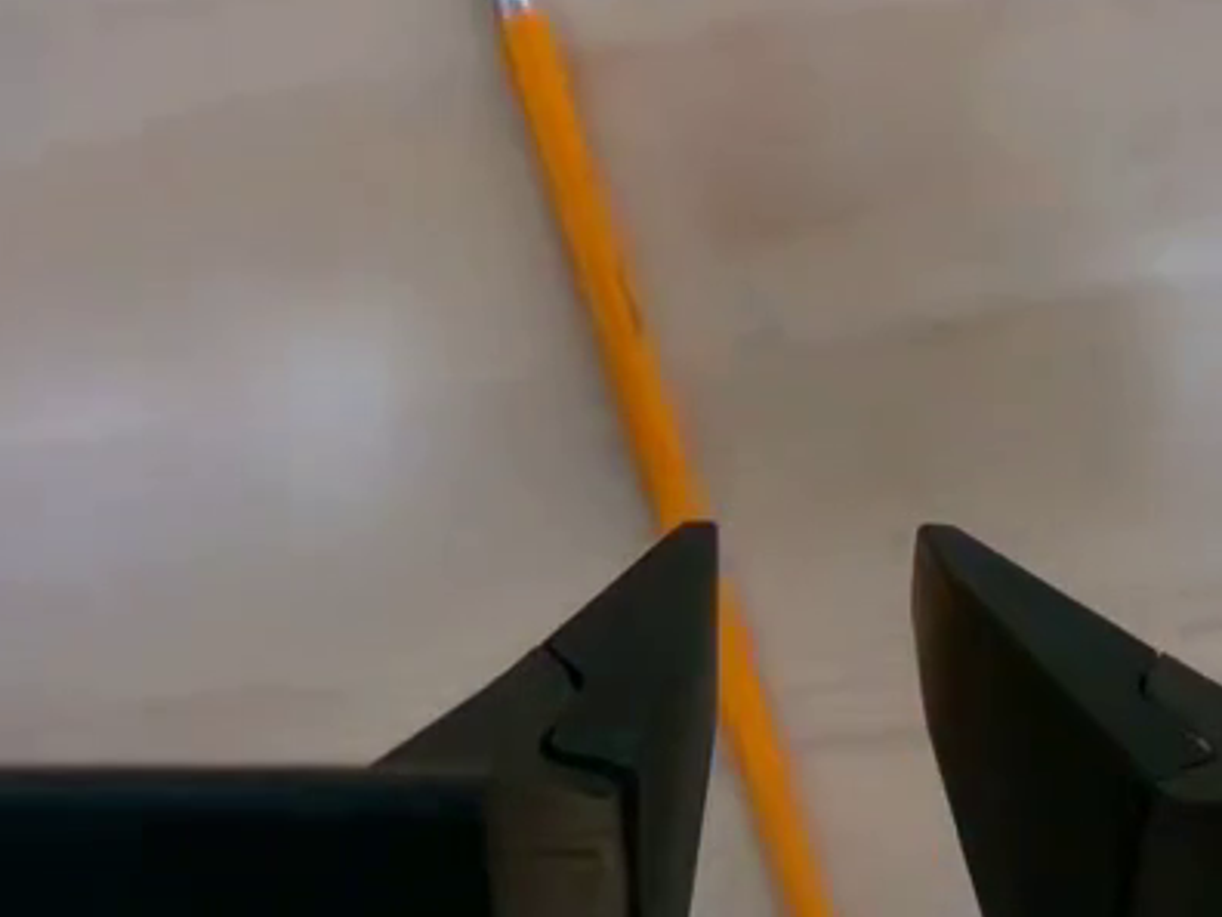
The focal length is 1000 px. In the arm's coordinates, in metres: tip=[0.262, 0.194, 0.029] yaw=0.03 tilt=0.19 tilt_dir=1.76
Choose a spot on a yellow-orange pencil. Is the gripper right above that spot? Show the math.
Yellow-orange pencil: at (597, 273)
Going straight down, the gripper lands at: (818, 479)
Offset right in the image ≈ -0.033 m
Offset up in the image ≈ 0.031 m
Image right, in the arm's axes = (cos(yaw), sin(yaw)) = (cos(0.03), sin(0.03)) = (1.000, 0.030)
Image up, in the arm's axes = (-sin(yaw), cos(yaw)) = (-0.030, 1.000)
Move = offset right × image right + offset up × image up = -0.033 × (1.000, 0.030) + 0.031 × (-0.030, 1.000) = (-0.034, 0.030) m
New position = tip + move = (0.262, 0.194) + (-0.034, 0.030) = (0.228, 0.224) m
Length of the move = √((-0.034)² + 0.030²) = 0.045 m
Lined up (within 0.02 m)? 0.045 ≥ 0.02, so no
